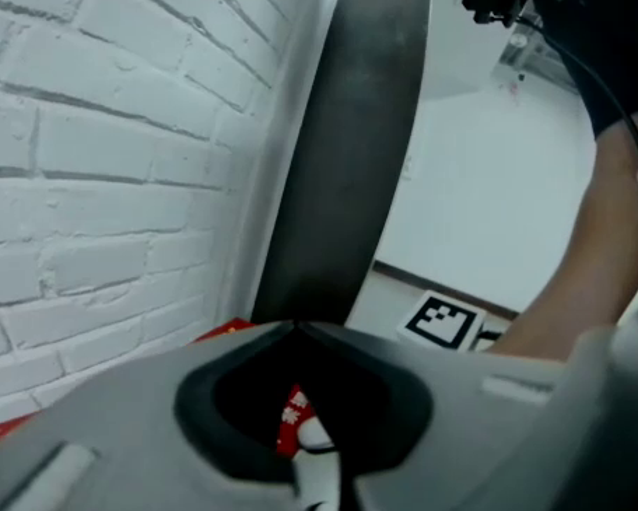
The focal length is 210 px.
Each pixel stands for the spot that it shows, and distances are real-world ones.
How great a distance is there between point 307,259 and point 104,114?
1.191 feet

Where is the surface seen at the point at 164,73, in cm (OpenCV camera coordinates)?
(-15.0, -18.1, 12.7)

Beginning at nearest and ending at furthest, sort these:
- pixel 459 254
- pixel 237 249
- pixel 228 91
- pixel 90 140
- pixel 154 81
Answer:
pixel 90 140
pixel 154 81
pixel 228 91
pixel 237 249
pixel 459 254

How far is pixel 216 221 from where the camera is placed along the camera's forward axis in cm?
29.8

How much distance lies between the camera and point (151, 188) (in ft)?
0.584

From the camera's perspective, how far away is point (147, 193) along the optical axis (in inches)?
6.93

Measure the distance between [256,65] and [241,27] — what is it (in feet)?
0.202

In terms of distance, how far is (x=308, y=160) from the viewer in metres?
0.359

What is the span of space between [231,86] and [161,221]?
0.206 m

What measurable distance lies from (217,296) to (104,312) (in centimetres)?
20.8

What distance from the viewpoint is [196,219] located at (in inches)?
10.25

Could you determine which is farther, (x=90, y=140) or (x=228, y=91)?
(x=228, y=91)

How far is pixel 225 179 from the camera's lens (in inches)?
11.05

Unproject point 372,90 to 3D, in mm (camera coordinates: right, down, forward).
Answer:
(111, -293, 316)

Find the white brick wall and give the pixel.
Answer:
(41, 146)

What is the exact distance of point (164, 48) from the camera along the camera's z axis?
11.0cm

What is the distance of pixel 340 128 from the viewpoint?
13.35 inches

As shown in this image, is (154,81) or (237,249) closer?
(154,81)
